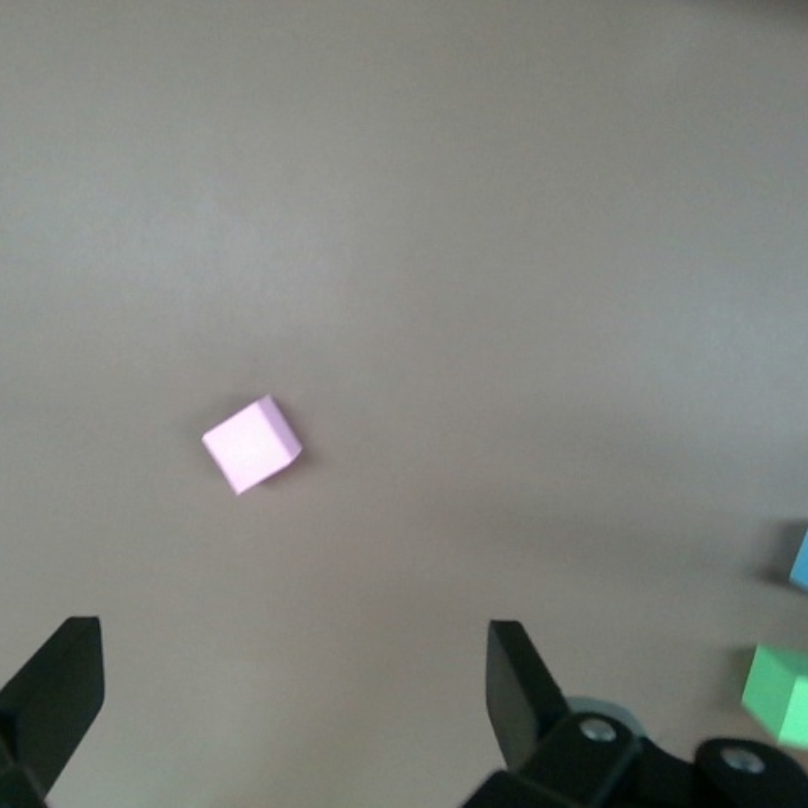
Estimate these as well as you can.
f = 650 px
sideways move needed to align with the loose pink block? (in m) Answer in JSON. Count right as positive. -> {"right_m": -0.07}
How far in front of the tool tip does the loose pink block sit along the tool axis, ignoring sideways offset? (in m) Answer in JSON. -> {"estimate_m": 0.42}
